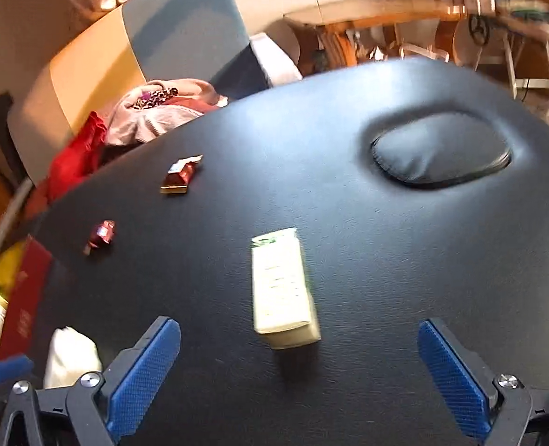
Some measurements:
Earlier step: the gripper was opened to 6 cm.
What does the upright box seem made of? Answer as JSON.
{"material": "cardboard"}
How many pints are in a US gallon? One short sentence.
There are 8 pints in a US gallon.
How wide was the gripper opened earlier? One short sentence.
The gripper was opened to 6 cm.
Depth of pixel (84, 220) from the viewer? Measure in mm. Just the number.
384
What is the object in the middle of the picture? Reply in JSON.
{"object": "small box"}
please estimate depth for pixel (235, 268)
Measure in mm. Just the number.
231
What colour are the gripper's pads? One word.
Blue
